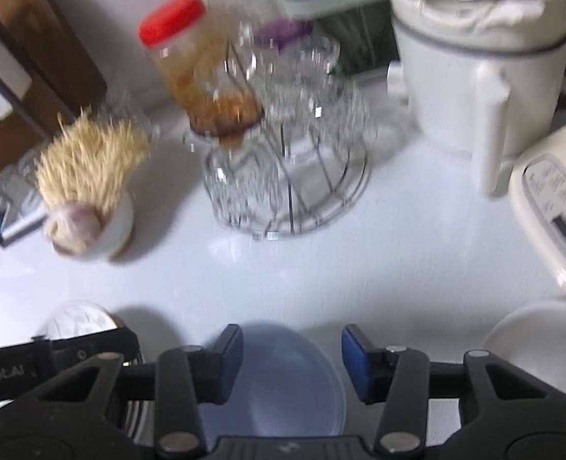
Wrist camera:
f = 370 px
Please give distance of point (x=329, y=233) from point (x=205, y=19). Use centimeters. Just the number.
29.0
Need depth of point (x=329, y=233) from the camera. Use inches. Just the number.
13.8
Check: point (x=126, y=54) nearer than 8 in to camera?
no
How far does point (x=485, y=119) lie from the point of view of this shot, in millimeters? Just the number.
225
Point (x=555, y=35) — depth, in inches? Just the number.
8.0
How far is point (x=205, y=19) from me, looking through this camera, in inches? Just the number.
15.4
